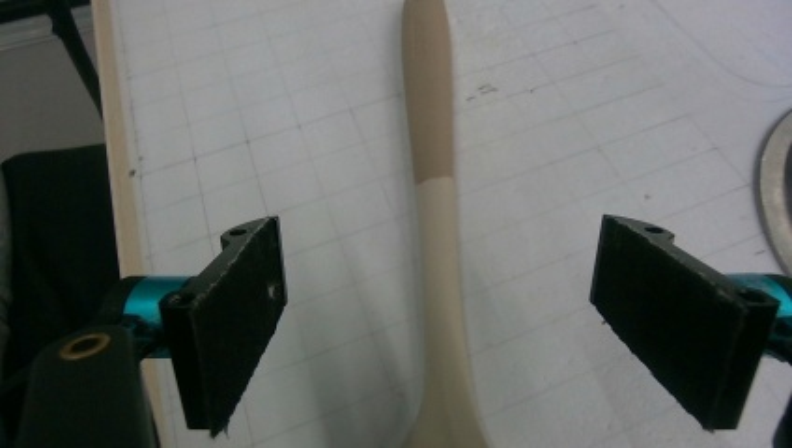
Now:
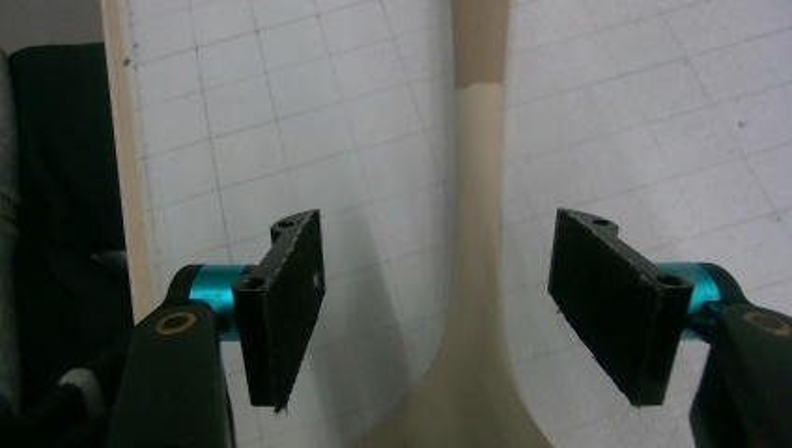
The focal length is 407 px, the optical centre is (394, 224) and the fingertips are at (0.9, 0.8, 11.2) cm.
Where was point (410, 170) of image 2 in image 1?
[385, 253]
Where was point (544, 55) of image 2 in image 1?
[487, 150]
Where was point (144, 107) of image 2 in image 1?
[149, 211]
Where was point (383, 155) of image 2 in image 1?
[362, 241]
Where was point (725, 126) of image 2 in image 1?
[635, 199]
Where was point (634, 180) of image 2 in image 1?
[570, 247]
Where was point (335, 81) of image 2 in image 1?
[316, 180]
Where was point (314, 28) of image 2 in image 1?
[296, 137]
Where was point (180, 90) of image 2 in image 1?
[181, 195]
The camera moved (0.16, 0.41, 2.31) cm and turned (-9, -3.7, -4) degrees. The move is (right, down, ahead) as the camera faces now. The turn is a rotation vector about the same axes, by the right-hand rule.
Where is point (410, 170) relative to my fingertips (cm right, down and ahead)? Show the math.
Same point in image 1: (385, 253)
Lens distortion: small
Corrected for the turn = (385, 253) rotated by (9, 3.7, 4) degrees = (412, 189)
Disparity in y = 189 - 170 = 19 px
Pixels from centre = 189 - 224 = -35 px
Depth = (focal length · move down - pixels from centre · move ahead) / disparity = (407 · 0.41 - (-35) · 2.31) / 19 = (166.87 - (-80.85)) / 19 = 247.72 / 19 = 13.0 cm
Right of the camera = (x - centre x) · depth / focal length = (410 - 394) · 13.0 / 407 = 0.5 cm
Down from the camera = (y - centre y) · depth / focal length = (170 - 224) · 13.0 / 407 = -1.7 cm
From the fingertips = (right, down, depth) - fingertips = (0.5, -1.7, 13.0) - (0.9, 0.8, 11.2) = (-0.4, -2.5, 1.8) cm
Between the fingers? no
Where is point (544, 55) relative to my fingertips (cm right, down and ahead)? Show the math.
Same point in image 1: (487, 150)
Lens distortion: small
Corrected for the turn = (487, 150) rotated by (9, 3.7, 4) degrees = (527, 88)
Disparity in y = 88 - 55 = 33 px
Pixels from centre = 88 - 224 = -136 px
Depth = (focal length · move down - pixels from centre · move ahead) / disparity = (407 · 0.41 - (-136) · 2.31) / 33 = (166.87 - (-314.16)) / 33 = 481.03 / 33 = 14.6 cm
Right of the camera = (x - centre x) · depth / focal length = (544 - 394) · 14.6 / 407 = 5.4 cm
Down from the camera = (y - centre y) · depth / focal length = (55 - 224) · 14.6 / 407 = -6.1 cm
From the fingertips = (right, down, depth) - fingertips = (5.4, -6.1, 14.6) - (0.9, 0.8, 11.2) = (4.5, -6.9, 3.4) cm
Between the fingers? no
